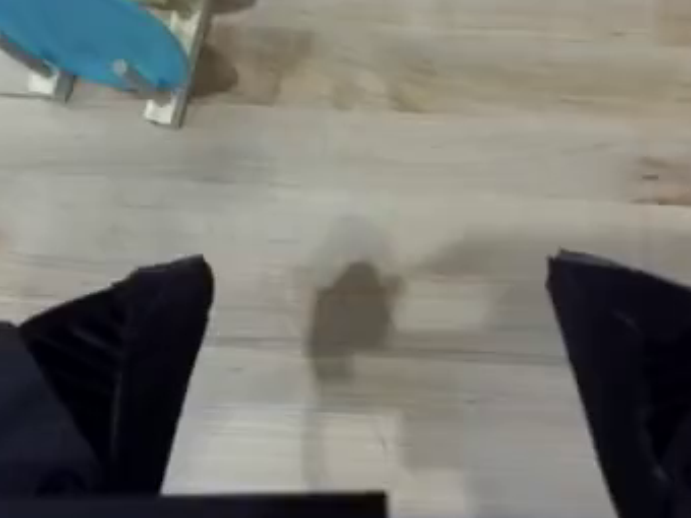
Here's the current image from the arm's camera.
> What distance separates the point at column 681, row 80 from the camera? Measure in centimetres.
Around 40.4 cm
> How far is the point at column 7, row 214 from me, looking through this camera? Measure in centimetres.
Around 42.7 cm
> Can you tell how far the point at column 318, row 299 is from the camera? Measure in centimetres.
Around 41.1 cm
> Depth reading at the point at column 635, row 94? Measure in centimetres.
Around 40.5 cm
> depth from camera for the point at column 316, row 435
Measure in centimetres.
Around 40.7 cm
> Camera-to-point at column 626, row 177 range? Measure in centimetres.
Around 40.3 cm
> What's the depth to the point at column 263, row 254? Measure in centimetres.
Around 41.5 cm
> Say how far the point at column 635, row 94 is from the point at column 7, row 214. Measure in centimetres.
Around 36.0 cm
